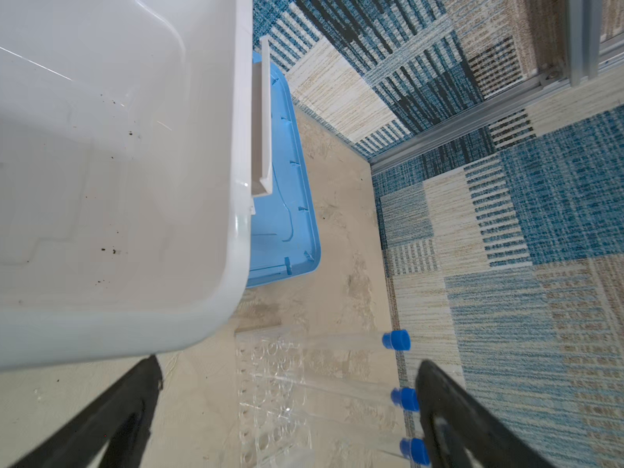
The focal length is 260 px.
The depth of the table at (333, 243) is 19 inches.
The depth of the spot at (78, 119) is 8 inches.
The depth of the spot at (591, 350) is 17 inches.
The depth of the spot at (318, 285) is 17 inches.
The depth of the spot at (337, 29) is 16 inches.
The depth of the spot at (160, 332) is 4 inches.
